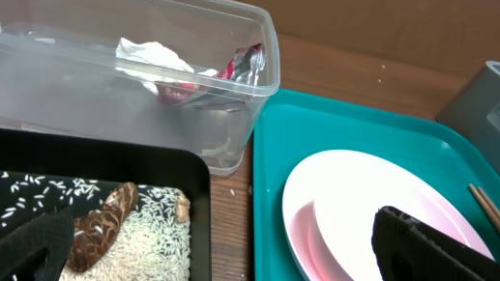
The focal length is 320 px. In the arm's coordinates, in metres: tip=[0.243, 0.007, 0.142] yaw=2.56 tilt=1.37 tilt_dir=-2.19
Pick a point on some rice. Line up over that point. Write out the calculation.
Rice: at (146, 233)
Spot straight below the gripper: below the picture
Offset right in the picture ≈ -0.027 m
Offset up in the picture ≈ 0.076 m
Picture right, in the arm's axes = (cos(yaw), sin(yaw)) = (cos(2.56), sin(2.56)) = (-0.836, 0.549)
Picture up, in the arm's axes = (-sin(yaw), cos(yaw)) = (-0.549, -0.836)
Move = offset right * picture right + offset up * picture up = -0.027 * (-0.836, 0.549) + 0.076 * (-0.549, -0.836) = (-0.019, -0.078) m
Goal = tip + move = (0.243, 0.007) + (-0.019, -0.078) = (0.224, -0.071) m
Distance to move = sqrt((-0.019)^2 + (-0.078)^2) = 0.080 m
Lined up already (within 0.02 m)? 0.080 >= 0.02, so no
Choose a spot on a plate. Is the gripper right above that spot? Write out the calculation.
Plate: at (350, 194)
Spot straight below the gripper: below the picture
Offset right in the picture ≈ 0.159 m
Offset up in the picture ≈ 0.138 m
Picture right, in the arm's axes = (cos(yaw), sin(yaw)) = (cos(2.56), sin(2.56)) = (-0.836, 0.549)
Picture up, in the arm's axes = (-sin(yaw), cos(yaw)) = (-0.549, -0.836)
Move = offset right * picture right + offset up * picture up = 0.159 * (-0.836, 0.549) + 0.138 * (-0.549, -0.836) = (-0.209, -0.028) m
Goal = tip + move = (0.243, 0.007) + (-0.209, -0.028) = (0.034, -0.021) m
Distance to move = sqrt((-0.209)^2 + (-0.028)^2) = 0.211 m
Lined up (within 0.02 m)? 0.211 >= 0.02, so no
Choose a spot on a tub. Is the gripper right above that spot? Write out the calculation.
Tub: at (243, 98)
Spot straight below the gripper: below the picture
Offset right in the picture ≈ 0.028 m
Offset up in the picture ≈ 0.145 m
Picture right, in the arm's axes = (cos(yaw), sin(yaw)) = (cos(2.56), sin(2.56)) = (-0.836, 0.549)
Picture up, in the arm's axes = (-sin(yaw), cos(yaw)) = (-0.549, -0.836)
Move = offset right * picture right + offset up * picture up = 0.028 * (-0.836, 0.549) + 0.145 * (-0.549, -0.836) = (-0.103, -0.106) m
Goal = tip + move = (0.243, 0.007) + (-0.103, -0.106) = (0.140, -0.099) m
Distance to move = sqrt((-0.103)^2 + (-0.106)^2) = 0.148 m
Lined up (within 0.02 m)? 0.148 >= 0.02, so no
